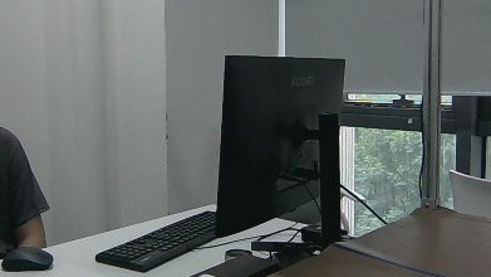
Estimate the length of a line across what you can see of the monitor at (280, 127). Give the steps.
Real span ~ 31.3 cm
Endpoints: (277, 215), (283, 57)
Apparent span = sqrt((283 - 277)**2 + (215 - 57)**2) = 158 px
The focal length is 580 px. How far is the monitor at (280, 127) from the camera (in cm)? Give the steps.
Distance = focal length * real span / apparent span = 580 * 31.3 / 158 = 114.9 cm
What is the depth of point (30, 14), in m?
2.49
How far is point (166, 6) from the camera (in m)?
2.35
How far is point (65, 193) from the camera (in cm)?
261.4
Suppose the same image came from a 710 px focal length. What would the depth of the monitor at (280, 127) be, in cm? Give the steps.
Distance = focal length * real span / apparent span = 710 * 31.3 / 158 = 140.7 cm
